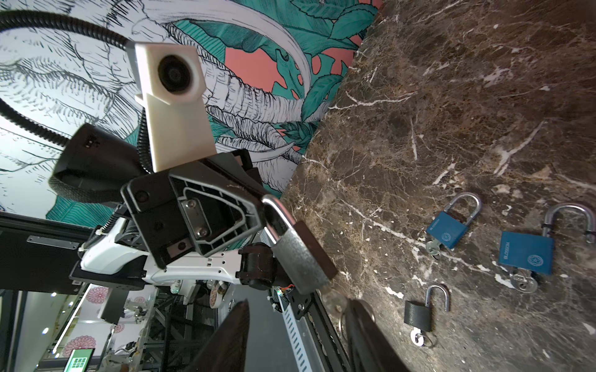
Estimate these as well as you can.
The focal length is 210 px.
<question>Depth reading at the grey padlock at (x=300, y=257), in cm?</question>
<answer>about 9.6 cm</answer>
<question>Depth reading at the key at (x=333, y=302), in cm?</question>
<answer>about 41.6 cm</answer>
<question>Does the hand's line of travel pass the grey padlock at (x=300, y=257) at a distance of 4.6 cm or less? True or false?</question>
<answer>true</answer>
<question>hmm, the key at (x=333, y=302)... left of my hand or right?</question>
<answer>right</answer>
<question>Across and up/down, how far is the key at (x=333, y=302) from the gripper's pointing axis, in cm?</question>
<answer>7.9 cm right / 28.2 cm down</answer>
